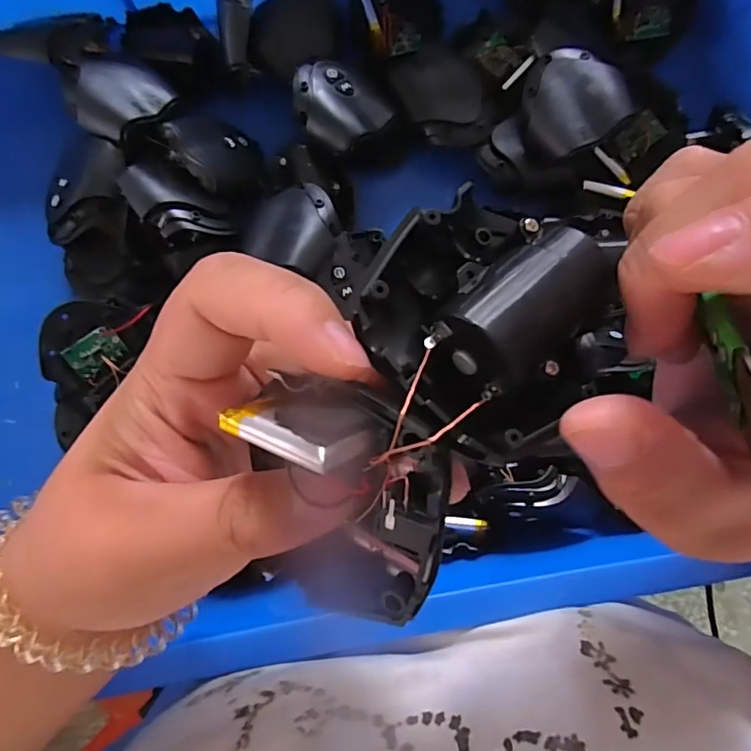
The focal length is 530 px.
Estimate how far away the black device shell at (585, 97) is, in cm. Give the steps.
Endpoints: (521, 108), (635, 108)
Real span ≈ 6.3 cm
Apparent span = 635 - 521 = 114 px
Depth = focal length · real span / apparent span = 530 · 6.3 / 114 = 29.3 cm
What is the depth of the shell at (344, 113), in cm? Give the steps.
Endpoints: (294, 109), (395, 109)
Real span ≈ 5.7 cm
Apparent span = 395 - 294 = 101 px
Depth = focal length · real span / apparent span = 530 · 5.7 / 101 = 29.9 cm
